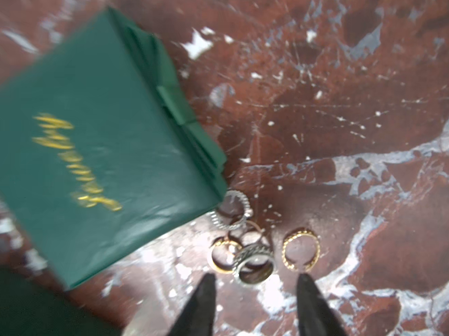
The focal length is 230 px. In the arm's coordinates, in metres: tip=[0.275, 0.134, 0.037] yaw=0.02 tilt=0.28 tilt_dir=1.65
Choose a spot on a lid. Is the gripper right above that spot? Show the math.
Lid: pixel (83, 148)
Going straight down, the gripper lands at: (256, 243)
Error right in the picture ~ -0.071 m
Error up in the picture ~ 0.051 m
Picture right, in the arm's axes = (cos(yaw), sin(yaw)) = (cos(0.02), sin(0.02)) = (1.000, 0.020)
Picture up, in the arm's axes = (-sin(yaw), cos(yaw)) = (-0.020, 1.000)
Move = error right * picture right + error up * picture up = -0.071 * (1.000, 0.020) + 0.051 * (-0.020, 1.000) = (-0.072, 0.050) m
Target = tip + move = (0.275, 0.134) + (-0.072, 0.050) = (0.203, 0.184) m
Length of the move = sqrt((-0.072)**2 + 0.050**2) = 0.088 m
Lined up (within 0.02 m)? 0.088 >= 0.02, so no
